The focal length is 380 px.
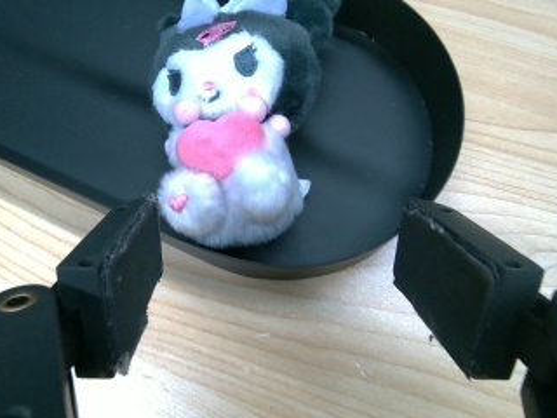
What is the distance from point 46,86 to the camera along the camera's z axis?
197mm

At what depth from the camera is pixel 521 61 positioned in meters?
0.215

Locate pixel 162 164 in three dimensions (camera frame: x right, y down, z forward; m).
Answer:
(-0.058, -0.022, 0.184)

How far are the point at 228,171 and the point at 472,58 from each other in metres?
0.165

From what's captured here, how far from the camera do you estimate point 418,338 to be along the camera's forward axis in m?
0.161

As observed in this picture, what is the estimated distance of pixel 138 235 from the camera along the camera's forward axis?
8.2cm

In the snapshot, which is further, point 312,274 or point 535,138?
point 535,138

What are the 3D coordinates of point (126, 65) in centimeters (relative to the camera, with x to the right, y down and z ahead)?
(-8.5, -8.0, 20.3)

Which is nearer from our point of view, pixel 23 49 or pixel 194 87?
pixel 194 87

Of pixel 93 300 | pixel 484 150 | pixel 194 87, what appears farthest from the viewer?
pixel 484 150

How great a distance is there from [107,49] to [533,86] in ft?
0.762

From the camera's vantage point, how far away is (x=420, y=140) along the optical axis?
0.627ft

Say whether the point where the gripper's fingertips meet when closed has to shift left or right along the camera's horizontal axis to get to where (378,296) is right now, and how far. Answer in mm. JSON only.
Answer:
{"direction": "right", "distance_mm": 43}

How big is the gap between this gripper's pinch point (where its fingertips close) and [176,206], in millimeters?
40

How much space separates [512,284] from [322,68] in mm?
164

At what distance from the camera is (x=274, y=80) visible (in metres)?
0.145

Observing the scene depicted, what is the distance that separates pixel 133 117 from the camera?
0.629ft

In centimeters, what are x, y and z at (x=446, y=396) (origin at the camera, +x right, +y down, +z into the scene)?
(6.6, 7.4, 15.4)

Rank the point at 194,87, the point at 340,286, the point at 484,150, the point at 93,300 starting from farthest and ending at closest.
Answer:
the point at 484,150 → the point at 340,286 → the point at 194,87 → the point at 93,300

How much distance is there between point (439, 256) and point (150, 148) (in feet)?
0.484

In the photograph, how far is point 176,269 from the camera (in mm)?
167

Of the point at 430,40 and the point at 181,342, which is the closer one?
the point at 181,342

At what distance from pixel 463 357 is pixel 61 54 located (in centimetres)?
23.5

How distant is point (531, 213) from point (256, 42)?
0.479 ft

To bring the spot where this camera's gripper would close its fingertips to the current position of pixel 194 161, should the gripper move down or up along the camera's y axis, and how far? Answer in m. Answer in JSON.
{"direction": "up", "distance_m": 0.023}

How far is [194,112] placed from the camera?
0.468 feet

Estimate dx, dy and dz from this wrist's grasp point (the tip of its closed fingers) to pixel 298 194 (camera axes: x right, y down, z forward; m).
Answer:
(0.007, -0.012, 0.027)
